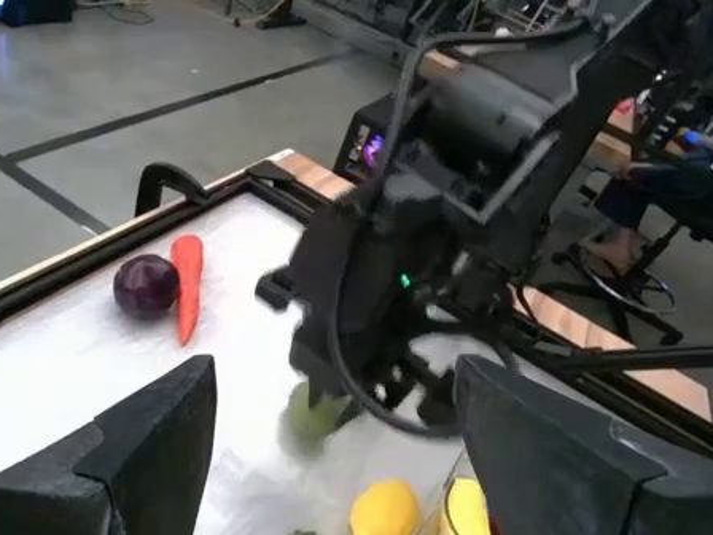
Q: lateral offset of the purple fruit at x=147, y=281 from the end effector's fingertips. Use inches.

left 6.0 in

How much reach is still needed along the approach axis to get level with the purple fruit at x=147, y=281 in inches?

15.5 in

